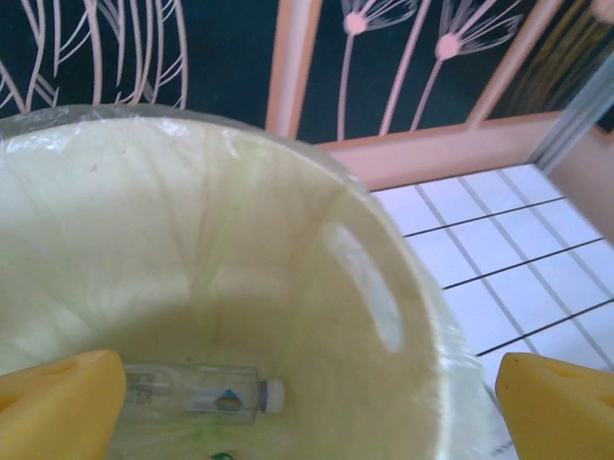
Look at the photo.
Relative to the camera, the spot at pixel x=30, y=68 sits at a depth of 13 in.
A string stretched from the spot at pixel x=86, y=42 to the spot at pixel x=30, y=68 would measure 2 in.
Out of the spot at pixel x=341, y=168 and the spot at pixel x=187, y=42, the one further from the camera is the spot at pixel x=187, y=42.
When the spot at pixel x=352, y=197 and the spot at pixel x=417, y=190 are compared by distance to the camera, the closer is the spot at pixel x=352, y=197.
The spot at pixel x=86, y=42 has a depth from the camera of 13 in.
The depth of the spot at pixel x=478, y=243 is 24 in.
